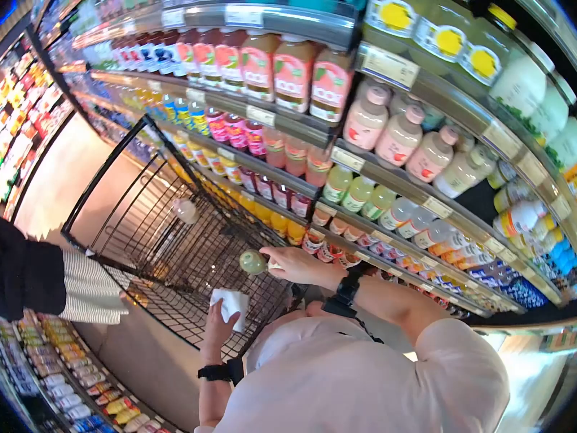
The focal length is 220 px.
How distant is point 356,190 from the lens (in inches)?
22.42

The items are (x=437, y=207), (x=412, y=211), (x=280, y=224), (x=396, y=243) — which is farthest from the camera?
(x=280, y=224)

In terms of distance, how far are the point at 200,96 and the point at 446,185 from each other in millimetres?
567

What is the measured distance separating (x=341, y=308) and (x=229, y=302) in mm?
377

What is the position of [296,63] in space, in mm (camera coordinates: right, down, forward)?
(13, -235, 282)

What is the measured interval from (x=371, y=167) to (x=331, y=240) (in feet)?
1.91

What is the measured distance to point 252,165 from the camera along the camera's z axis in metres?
0.65

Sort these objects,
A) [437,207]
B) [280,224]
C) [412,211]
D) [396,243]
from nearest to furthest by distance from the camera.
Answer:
[437,207]
[412,211]
[396,243]
[280,224]

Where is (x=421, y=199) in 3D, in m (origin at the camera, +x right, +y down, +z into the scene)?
(0.270, -0.031, 0.392)

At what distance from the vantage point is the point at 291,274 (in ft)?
1.41

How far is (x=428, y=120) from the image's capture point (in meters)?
0.39

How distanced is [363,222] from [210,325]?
1.623ft

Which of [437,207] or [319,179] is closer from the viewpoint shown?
[437,207]

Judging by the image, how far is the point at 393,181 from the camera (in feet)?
1.31

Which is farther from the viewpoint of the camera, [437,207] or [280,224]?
[280,224]

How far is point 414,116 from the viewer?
0.934 feet

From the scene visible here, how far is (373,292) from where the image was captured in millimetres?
363

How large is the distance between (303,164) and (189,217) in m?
0.42

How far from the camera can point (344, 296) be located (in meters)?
0.39

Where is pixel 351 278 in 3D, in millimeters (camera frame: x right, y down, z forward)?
(117, 117, 393)

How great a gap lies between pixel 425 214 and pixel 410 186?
18.3cm

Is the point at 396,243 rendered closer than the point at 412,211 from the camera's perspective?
No

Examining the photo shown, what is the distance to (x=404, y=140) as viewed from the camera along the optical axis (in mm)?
328
